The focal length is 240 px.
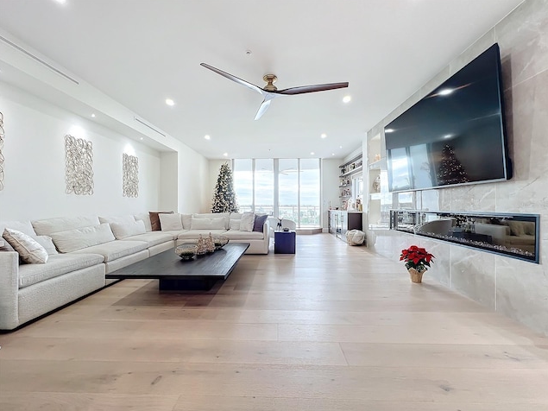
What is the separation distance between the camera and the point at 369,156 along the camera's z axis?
5656 millimetres

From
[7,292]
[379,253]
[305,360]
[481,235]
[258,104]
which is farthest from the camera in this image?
[379,253]

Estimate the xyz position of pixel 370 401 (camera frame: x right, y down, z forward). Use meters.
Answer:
(0.51, 1.04, 1.28)

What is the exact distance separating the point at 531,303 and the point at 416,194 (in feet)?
6.38

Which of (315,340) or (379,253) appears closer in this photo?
(315,340)

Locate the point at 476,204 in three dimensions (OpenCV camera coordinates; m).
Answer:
(2.17, -0.01, 2.58)

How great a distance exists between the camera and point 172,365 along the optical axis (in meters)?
1.57

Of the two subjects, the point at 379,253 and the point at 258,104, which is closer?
the point at 258,104

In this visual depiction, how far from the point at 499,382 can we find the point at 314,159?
8.39m

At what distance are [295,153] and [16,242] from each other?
695 centimetres

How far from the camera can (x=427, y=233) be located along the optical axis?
136 inches

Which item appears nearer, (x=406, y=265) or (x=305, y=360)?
(x=305, y=360)

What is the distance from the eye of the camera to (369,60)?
113 inches

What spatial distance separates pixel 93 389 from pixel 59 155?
362 cm

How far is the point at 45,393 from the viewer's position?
1351 mm

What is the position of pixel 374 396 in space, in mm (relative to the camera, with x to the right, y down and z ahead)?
(550, 1041, 1316)

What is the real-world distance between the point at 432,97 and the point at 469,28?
745 millimetres

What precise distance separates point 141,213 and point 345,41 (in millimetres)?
5047

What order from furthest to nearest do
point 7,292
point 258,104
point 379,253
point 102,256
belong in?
point 379,253 > point 258,104 > point 102,256 > point 7,292

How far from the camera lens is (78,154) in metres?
3.95

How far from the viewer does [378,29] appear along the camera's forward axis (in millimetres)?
2353

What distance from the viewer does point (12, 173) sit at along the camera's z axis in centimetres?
298

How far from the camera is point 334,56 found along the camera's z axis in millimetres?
2787
